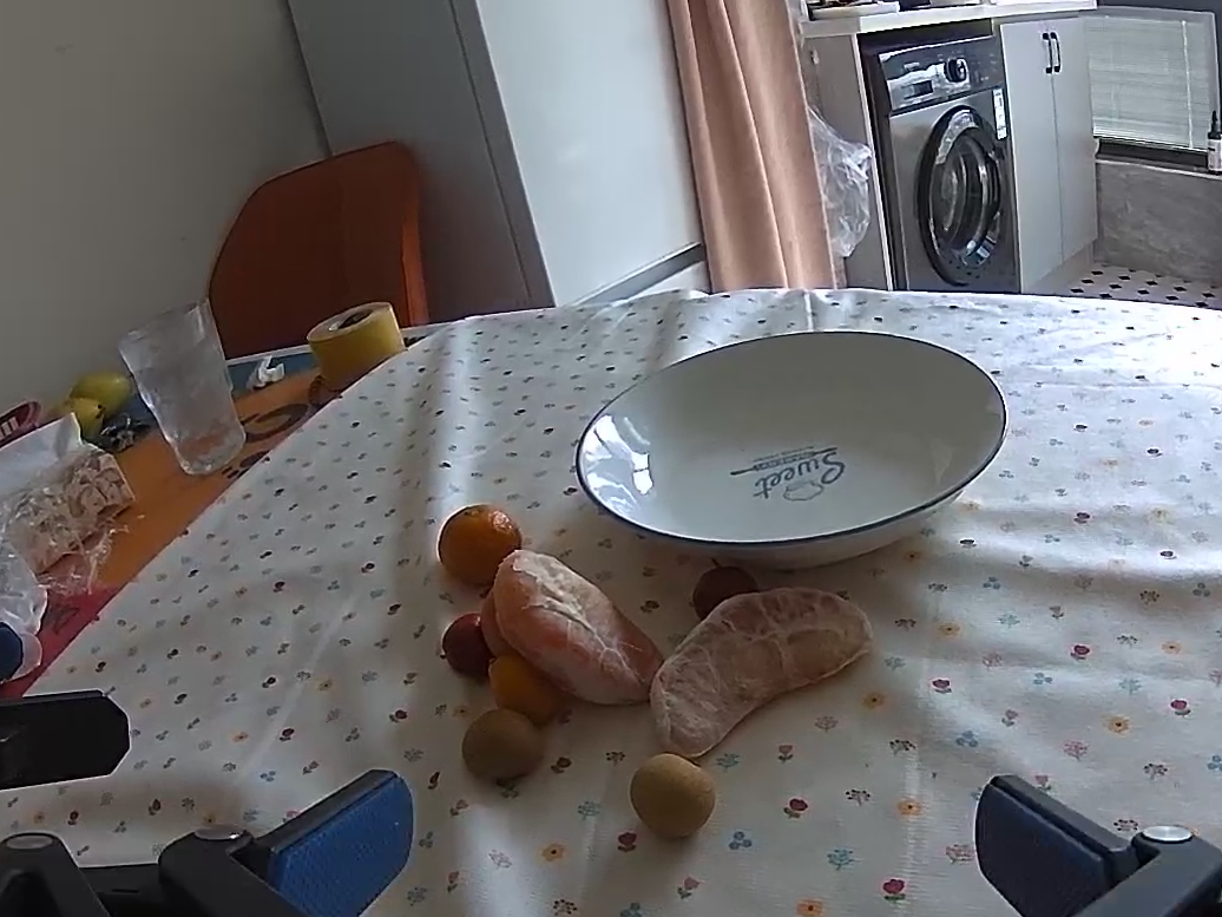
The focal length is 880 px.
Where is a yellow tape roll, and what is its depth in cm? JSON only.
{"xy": [346, 345], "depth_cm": 68.3}
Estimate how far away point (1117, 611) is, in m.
0.32
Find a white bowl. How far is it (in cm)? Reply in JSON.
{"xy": [805, 446], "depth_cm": 45.3}
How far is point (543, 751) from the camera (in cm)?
31.1
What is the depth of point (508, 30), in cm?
99.9
